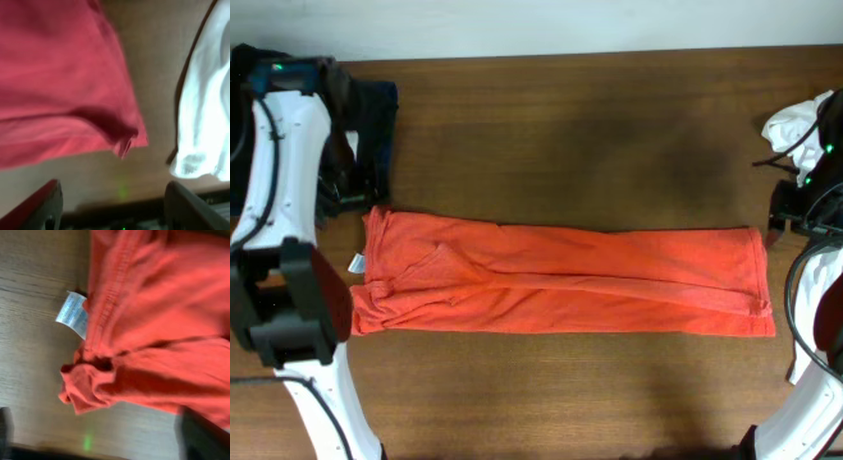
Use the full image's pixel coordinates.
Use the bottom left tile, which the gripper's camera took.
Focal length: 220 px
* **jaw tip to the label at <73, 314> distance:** 0.13 m
